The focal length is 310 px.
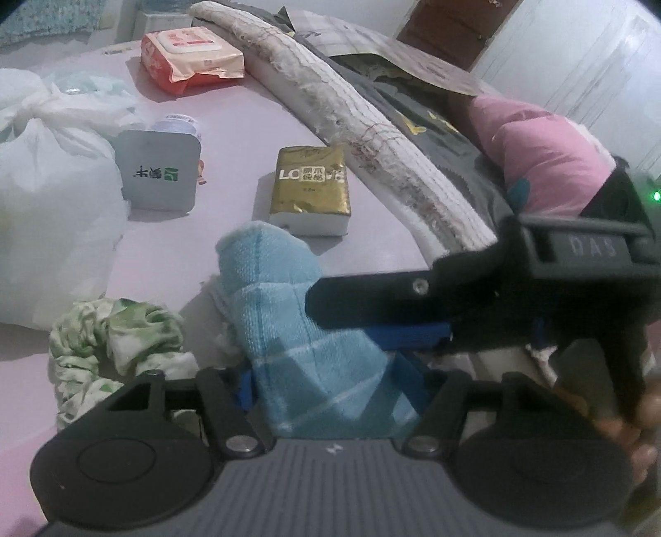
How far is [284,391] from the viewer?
0.397 feet

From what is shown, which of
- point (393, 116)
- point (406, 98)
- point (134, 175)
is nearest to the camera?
point (134, 175)

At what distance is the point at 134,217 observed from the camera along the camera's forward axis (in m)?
0.178

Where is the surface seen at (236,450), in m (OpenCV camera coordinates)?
(-0.020, 0.036, 0.056)

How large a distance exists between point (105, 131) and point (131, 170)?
0.038 m

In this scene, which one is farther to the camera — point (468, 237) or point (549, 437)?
point (468, 237)

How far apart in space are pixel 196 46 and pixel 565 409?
1.506 ft

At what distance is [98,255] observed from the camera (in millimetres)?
134

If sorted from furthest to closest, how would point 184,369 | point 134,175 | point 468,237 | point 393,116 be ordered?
point 393,116, point 468,237, point 134,175, point 184,369

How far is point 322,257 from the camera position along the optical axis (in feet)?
0.716

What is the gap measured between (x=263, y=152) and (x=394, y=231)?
0.139 meters

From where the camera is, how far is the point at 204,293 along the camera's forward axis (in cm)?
17.2

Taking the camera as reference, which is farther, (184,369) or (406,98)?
(406,98)

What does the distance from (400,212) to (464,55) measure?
246.3 cm

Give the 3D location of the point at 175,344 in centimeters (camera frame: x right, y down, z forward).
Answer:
(-7.1, 3.0, 12.4)

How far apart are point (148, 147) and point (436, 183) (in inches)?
9.48

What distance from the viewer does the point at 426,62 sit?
0.623 m

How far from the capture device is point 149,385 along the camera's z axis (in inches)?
3.21

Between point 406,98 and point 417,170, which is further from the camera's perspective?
point 406,98

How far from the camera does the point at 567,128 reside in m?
0.353

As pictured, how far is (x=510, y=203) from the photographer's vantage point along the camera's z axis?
1.263 ft

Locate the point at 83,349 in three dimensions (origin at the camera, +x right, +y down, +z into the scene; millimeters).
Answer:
(-121, 34, 110)

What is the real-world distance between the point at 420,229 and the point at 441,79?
522 mm
